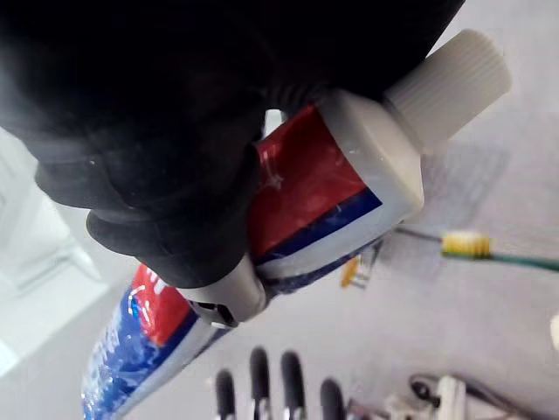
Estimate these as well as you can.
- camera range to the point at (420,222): 54.8 cm
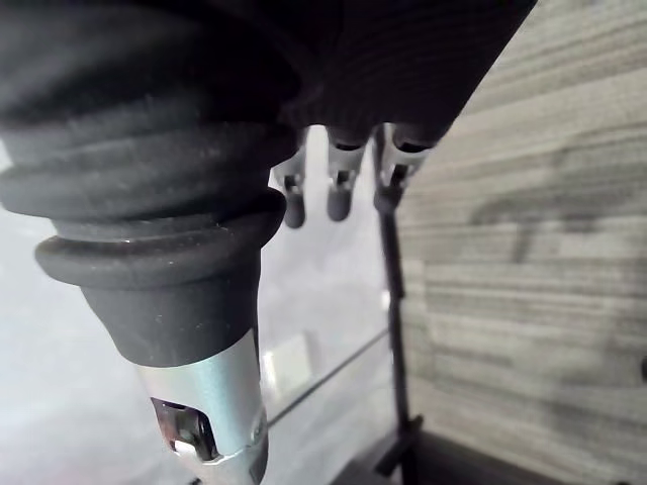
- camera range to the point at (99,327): 30.5 cm
